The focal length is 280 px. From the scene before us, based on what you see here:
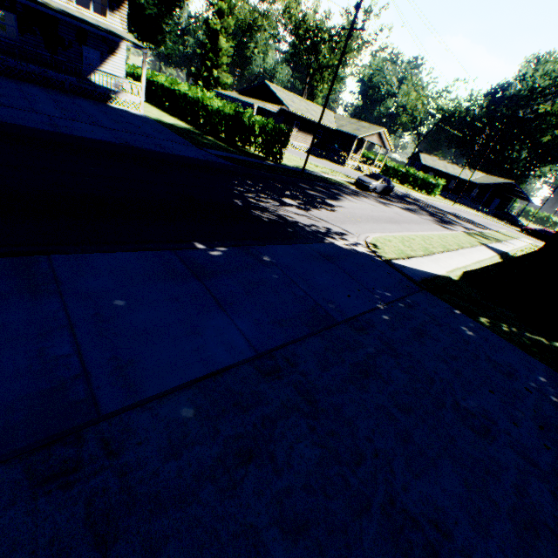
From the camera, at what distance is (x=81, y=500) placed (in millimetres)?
2312

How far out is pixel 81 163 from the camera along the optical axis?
8883 millimetres

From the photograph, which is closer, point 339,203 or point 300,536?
point 300,536

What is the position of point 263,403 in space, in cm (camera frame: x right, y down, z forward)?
(-20, 161, 362)

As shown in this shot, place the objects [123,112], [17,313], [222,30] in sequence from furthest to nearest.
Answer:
[222,30] > [123,112] > [17,313]

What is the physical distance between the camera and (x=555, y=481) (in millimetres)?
4023

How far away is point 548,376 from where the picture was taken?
21.8 feet

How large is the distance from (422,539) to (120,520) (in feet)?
9.54

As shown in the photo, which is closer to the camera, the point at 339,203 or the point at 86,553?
the point at 86,553

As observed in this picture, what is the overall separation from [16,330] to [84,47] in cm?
3022

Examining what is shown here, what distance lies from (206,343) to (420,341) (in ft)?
15.4

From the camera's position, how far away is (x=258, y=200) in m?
11.7

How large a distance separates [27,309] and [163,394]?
217 cm

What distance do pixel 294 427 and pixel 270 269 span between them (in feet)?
12.5

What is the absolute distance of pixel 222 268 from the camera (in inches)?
237

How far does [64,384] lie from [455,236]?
22.1 m

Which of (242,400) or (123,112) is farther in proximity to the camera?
(123,112)

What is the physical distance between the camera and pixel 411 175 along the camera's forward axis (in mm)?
48438

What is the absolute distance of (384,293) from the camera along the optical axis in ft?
25.3

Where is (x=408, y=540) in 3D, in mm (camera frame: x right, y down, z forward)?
(1302, 2634, 2805)

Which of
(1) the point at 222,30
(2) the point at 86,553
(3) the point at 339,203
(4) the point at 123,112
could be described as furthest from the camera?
(1) the point at 222,30

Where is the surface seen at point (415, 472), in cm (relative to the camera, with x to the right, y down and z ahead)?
(169, 240, 346)

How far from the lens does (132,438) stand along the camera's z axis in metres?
2.80
